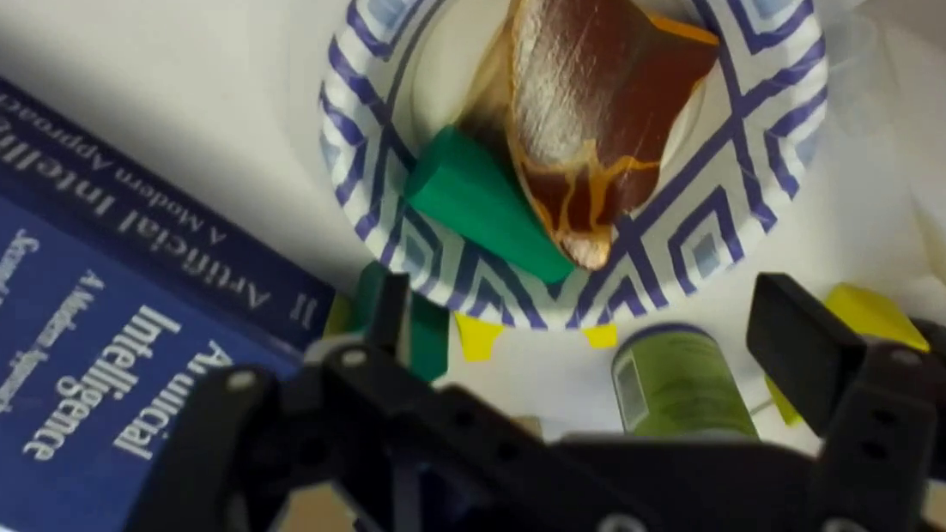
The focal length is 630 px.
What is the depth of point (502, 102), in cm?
21.4
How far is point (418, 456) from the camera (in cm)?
9.1
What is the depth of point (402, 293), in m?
0.14
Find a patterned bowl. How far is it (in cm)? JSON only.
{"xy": [735, 168], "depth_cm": 21.5}
